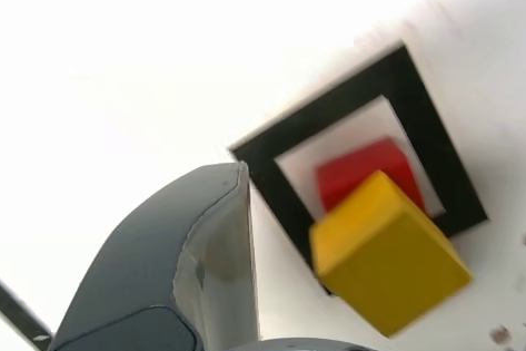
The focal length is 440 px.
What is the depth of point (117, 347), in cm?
6.9
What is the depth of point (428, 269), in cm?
16.0
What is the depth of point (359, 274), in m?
0.162
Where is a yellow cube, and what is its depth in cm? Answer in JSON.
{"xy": [384, 257], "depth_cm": 15.9}
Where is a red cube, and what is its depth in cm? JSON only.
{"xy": [341, 174], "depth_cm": 20.2}
